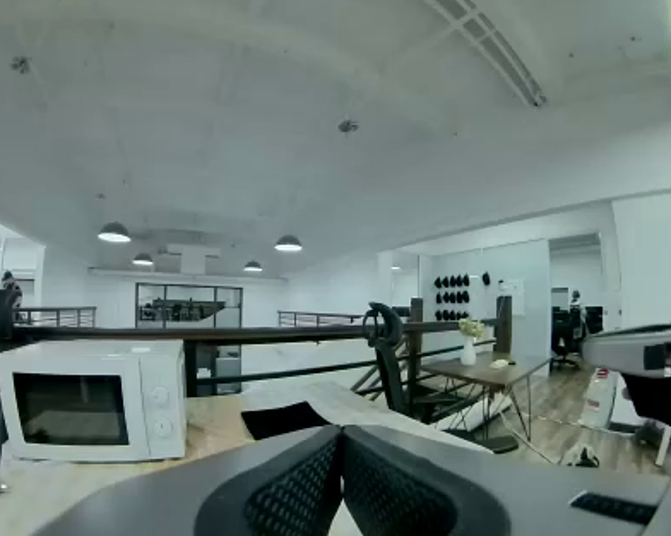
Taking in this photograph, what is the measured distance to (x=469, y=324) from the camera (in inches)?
61.85

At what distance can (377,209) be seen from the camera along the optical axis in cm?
428.3

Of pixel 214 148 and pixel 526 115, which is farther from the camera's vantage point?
pixel 214 148

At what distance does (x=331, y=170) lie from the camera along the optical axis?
4084mm

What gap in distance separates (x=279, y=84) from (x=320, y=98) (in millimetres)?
485

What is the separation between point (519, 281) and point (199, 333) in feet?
16.535

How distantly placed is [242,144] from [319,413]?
11.806 feet

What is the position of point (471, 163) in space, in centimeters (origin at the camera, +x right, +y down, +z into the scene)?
(173.7, -138.3, 306.2)

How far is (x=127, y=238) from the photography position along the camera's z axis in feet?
10.781

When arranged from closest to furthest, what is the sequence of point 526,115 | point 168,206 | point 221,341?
1. point 221,341
2. point 526,115
3. point 168,206

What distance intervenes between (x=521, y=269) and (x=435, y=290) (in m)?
1.806

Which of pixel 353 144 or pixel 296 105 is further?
pixel 353 144

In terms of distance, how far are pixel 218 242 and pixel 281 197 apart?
8.337ft

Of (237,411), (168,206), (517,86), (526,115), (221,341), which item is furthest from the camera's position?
(168,206)

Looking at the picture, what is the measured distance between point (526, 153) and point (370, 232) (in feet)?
8.470

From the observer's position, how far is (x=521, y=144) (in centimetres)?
257.1

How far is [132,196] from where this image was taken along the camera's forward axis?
153.40 inches

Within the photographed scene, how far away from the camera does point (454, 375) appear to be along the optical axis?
4.334 ft

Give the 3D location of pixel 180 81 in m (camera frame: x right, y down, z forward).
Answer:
(-1.607, -2.018, 2.237)

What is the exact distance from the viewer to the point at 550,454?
1326mm

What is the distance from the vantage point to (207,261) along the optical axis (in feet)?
21.899

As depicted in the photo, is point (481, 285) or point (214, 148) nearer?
point (214, 148)

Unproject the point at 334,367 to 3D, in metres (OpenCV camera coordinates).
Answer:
(-0.005, 0.541, 1.342)
